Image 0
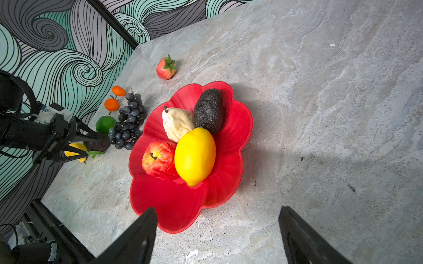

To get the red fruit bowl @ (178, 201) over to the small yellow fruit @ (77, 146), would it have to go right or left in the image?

Left

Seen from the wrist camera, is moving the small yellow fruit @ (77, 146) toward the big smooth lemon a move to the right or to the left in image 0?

Right

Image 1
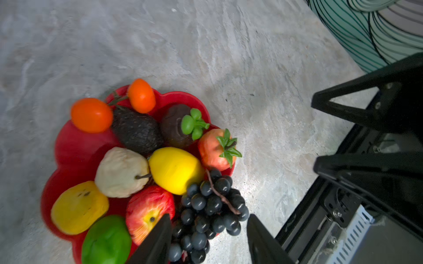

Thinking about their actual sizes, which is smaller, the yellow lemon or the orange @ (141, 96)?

The orange

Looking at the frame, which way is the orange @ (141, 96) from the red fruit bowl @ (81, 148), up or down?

Up

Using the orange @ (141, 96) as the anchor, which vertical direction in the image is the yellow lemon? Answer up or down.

Down

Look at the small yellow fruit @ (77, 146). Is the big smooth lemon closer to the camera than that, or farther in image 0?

Closer

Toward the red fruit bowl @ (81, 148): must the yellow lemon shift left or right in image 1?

Left

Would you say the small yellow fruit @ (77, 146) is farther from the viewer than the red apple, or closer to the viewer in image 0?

Farther

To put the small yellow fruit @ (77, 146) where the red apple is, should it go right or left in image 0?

Right

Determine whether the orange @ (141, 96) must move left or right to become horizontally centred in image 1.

Right

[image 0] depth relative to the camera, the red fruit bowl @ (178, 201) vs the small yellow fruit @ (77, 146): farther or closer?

Closer

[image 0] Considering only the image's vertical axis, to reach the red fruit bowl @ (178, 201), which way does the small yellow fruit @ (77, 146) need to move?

Down

